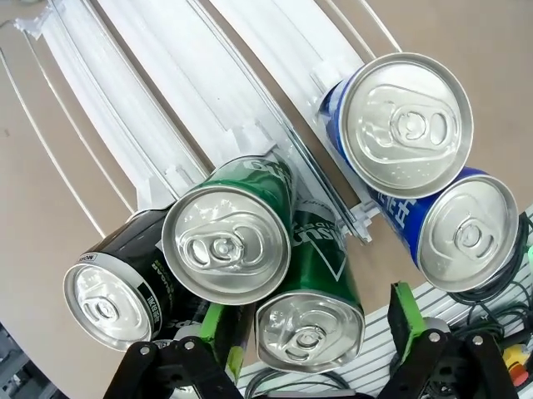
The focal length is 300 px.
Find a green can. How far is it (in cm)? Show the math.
Pixel: (226, 240)
Endpoints: (165, 222), (291, 232)
Size in pixels = √((291 − 165)² + (232 − 222)²) = 126 px
Real size ≈ 4.8 cm
Depth = focal length × real size / size in pixels = 300 × 4.8 / 126 = 11.4 cm
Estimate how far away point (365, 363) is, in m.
0.476
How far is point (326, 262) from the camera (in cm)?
13.9
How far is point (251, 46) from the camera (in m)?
0.210
